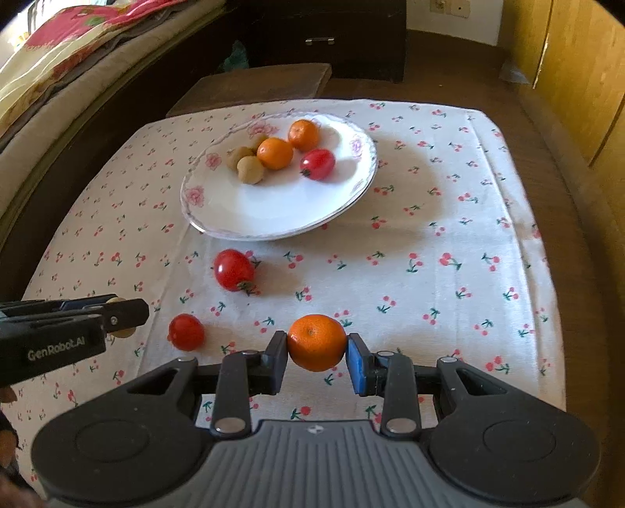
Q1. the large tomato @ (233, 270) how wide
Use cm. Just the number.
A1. 3.2

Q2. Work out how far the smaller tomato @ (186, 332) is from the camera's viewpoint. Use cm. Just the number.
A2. 19.0

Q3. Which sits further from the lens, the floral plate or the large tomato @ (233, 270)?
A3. floral plate

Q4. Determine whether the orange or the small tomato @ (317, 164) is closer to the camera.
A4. orange

